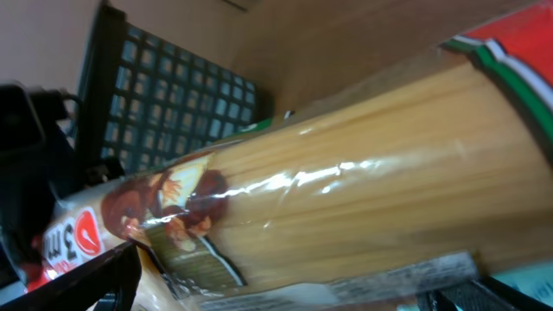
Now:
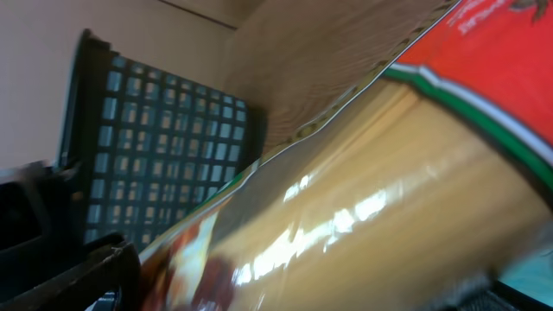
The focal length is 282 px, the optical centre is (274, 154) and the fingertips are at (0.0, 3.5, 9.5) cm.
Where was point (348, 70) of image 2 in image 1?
[367, 62]
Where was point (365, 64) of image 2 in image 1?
[386, 56]
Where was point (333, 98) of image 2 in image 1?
[347, 87]
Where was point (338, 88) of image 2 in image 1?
[352, 79]
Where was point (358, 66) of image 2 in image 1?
[377, 58]
